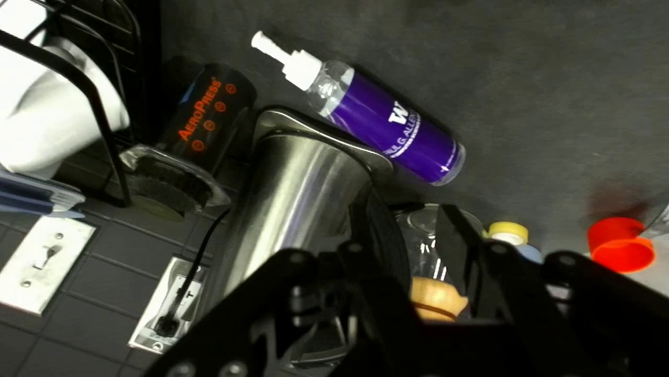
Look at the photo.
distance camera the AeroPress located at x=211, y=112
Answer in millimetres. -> 362 millimetres.
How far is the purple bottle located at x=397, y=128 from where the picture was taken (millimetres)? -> 321 millimetres.
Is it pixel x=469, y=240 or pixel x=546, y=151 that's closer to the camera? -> Pixel x=469, y=240.
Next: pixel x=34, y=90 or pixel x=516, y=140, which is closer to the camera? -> Pixel x=34, y=90.
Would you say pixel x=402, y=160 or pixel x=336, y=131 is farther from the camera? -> Pixel x=336, y=131.
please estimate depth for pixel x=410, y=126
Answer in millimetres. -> 327 millimetres.
